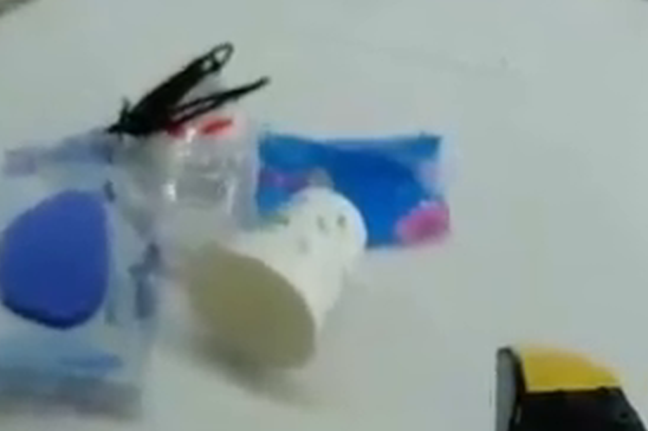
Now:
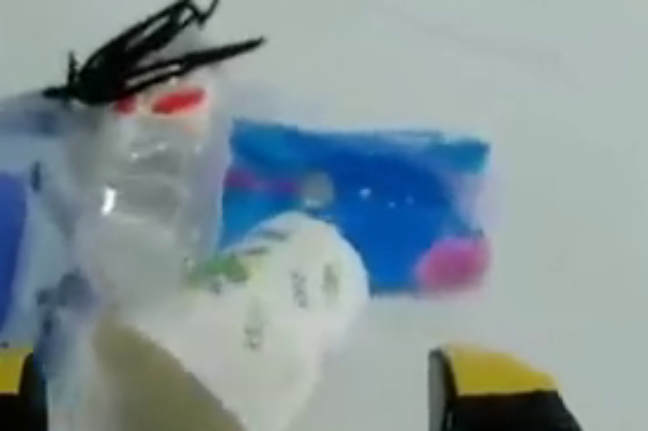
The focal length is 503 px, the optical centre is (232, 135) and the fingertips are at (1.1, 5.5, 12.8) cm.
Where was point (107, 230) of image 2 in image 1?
[177, 218]
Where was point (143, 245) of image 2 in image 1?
[202, 227]
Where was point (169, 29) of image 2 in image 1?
[195, 77]
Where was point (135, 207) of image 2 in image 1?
[197, 200]
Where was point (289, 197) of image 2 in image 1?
[301, 184]
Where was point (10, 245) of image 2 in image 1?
[100, 238]
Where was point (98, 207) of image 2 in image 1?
[165, 205]
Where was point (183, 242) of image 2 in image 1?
[235, 219]
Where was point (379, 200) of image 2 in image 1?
[366, 183]
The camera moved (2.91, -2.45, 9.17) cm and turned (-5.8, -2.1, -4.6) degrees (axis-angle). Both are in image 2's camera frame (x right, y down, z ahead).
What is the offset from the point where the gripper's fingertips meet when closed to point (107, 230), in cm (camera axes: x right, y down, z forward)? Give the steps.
Same point in image 1: (177, 218)
Lens distortion: small
Corrected for the turn = (177, 218) rotated by (5.8, 2.1, 4.6) degrees = (192, 162)
Disparity in x = 192 - 107 = 85 px
Pixels from centre = 192 - 232 = -40 px
Depth = (focal length × move right - pixels from centre × move ahead) / disparity = (503 × 2.91 - (-40) × 9.17) / 85 = (1463.73 - (-366.8)) / 85 = 1830.53 / 85 = 21.5 cm
Right of the camera ≈ -5.5 cm
Down from the camera ≈ 4.2 cm
Offset = (right, down, depth) - fingertips = (-5.5, 4.2, 21.5) - (1.1, 5.5, 12.8) = (-6.6, -1.3, 8.7) cm
Would closing now pinch that exact spot? no
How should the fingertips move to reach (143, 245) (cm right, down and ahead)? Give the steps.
Same point in image 1: (202, 227)
Lens distortion: small
Corrected for the turn = (202, 227) rotated by (5.8, 2.1, 4.6) degrees = (216, 173)
Disparity in x = 216 - 143 = 73 px
Pixels from centre = 216 - 232 = -16 px
Depth = (focal length × move right - pixels from centre × move ahead) / disparity = (503 × 2.91 - (-16) × 9.17) / 73 = (1463.73 - (-146.72)) / 73 = 1610.45 / 73 = 22.1 cm
Right of the camera ≈ -4.1 cm
Down from the camera ≈ 5.0 cm
Offset = (right, down, depth) - fingertips = (-4.1, 5.0, 22.1) - (1.1, 5.5, 12.8) = (-5.2, -0.5, 9.3) cm
Would closing now pinch that exact spot? no
